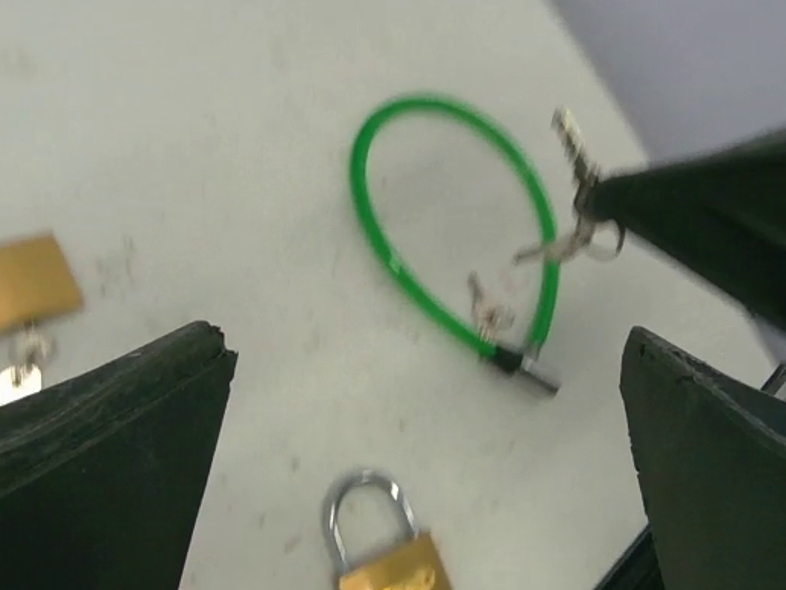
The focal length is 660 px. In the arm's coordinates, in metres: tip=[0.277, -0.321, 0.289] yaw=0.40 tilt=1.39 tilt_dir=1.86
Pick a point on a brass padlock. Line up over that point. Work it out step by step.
Brass padlock: at (394, 587)
Spot straight below the gripper: (180, 485)
Error right in the image ≈ 0.128 m
Error up in the image ≈ -0.049 m
Image right, in the arm's axes = (cos(yaw), sin(yaw)) = (cos(0.40), sin(0.40)) = (0.921, 0.389)
Image up, in the arm's axes = (-sin(yaw), cos(yaw)) = (-0.389, 0.921)
Move = error right * image right + error up * image up = 0.128 * (0.921, 0.389) + (-0.049) * (-0.389, 0.921) = (0.137, 0.005) m
Goal = tip + move = (0.277, -0.321) + (0.137, 0.005) = (0.414, -0.316) m
Length of the move = sqrt(0.137^2 + 0.005^2) = 0.137 m
Already lined up (within 0.02 m)? 0.137 >= 0.02, so no
